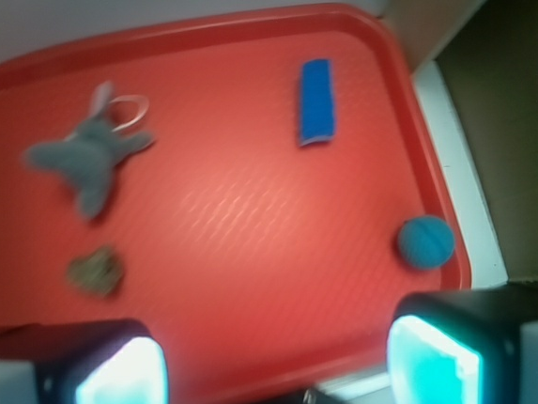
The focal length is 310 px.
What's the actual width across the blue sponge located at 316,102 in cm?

2.7 cm

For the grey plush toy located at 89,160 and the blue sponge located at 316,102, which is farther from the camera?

the blue sponge

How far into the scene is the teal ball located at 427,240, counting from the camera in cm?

22.5 cm

